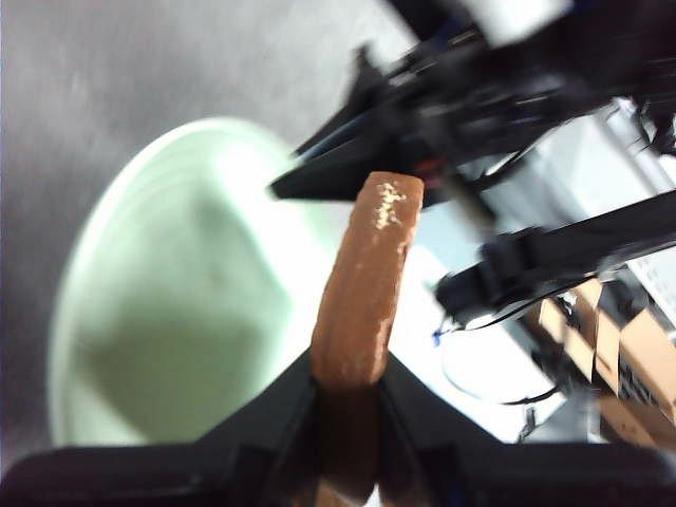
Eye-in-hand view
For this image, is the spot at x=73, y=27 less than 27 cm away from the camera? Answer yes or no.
no
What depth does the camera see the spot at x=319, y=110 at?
Depth: 58.9 cm.
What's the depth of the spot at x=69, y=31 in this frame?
It's roughly 40.9 cm from the lens.
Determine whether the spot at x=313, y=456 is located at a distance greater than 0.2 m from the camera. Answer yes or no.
no
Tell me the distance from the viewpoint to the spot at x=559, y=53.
Maybe 24.1 cm.
